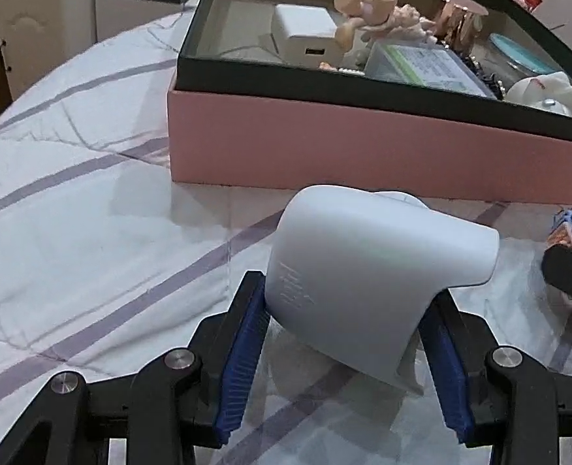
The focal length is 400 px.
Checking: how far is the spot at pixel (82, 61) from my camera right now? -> 21.0 cm
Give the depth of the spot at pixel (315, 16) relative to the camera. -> 23.4 cm
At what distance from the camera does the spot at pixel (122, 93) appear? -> 19.4 cm
